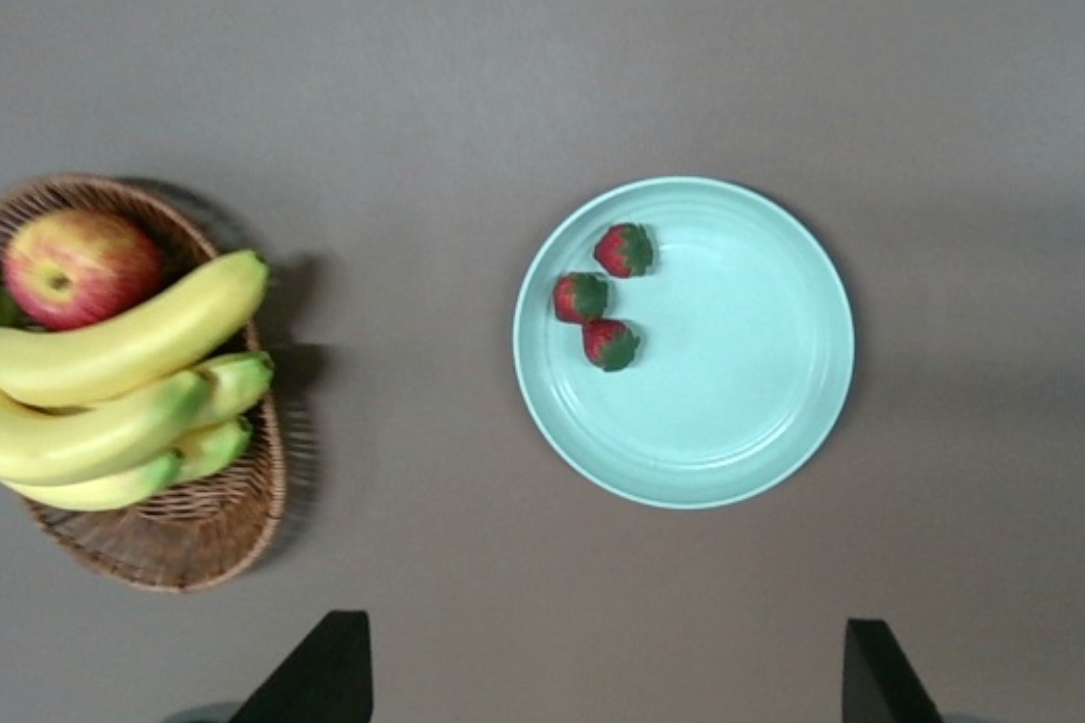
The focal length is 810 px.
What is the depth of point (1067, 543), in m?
0.495
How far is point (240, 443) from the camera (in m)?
0.499
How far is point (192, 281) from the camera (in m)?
0.452
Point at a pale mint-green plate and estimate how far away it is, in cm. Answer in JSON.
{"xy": [728, 397], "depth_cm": 49.3}
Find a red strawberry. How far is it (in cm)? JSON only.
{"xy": [622, 252], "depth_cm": 45.2}
